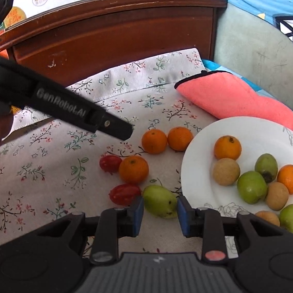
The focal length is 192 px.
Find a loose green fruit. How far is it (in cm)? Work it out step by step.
Location: (159, 201)
Opposite edges: (159, 216), (159, 185)
Size in the image = 216 − 185 = 31 px
Actual size ≈ 2.4 cm
Distance = focal length × actual size / size in the image = 192 × 2.4 / 31 = 14.9 cm
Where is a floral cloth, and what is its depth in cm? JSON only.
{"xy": [58, 162], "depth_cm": 23.1}
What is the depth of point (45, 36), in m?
0.239
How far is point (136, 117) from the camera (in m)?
0.280
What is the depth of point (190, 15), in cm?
33.7
